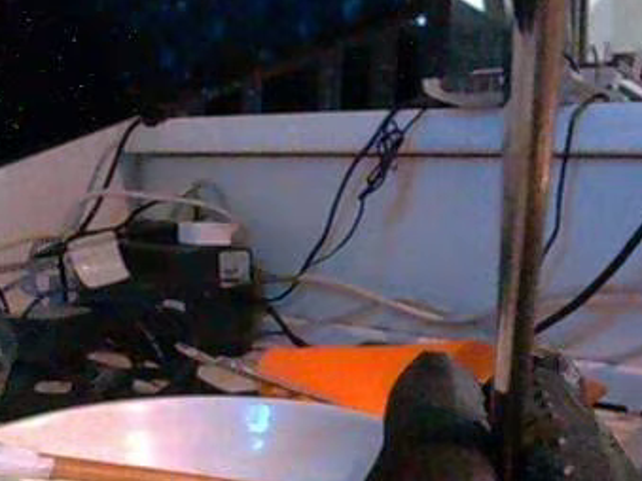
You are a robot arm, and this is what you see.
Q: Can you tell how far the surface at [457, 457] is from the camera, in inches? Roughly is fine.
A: 3 in.
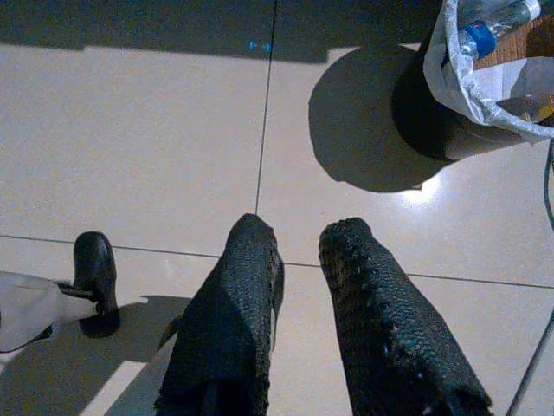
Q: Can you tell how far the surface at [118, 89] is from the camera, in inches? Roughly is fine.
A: 26 in.
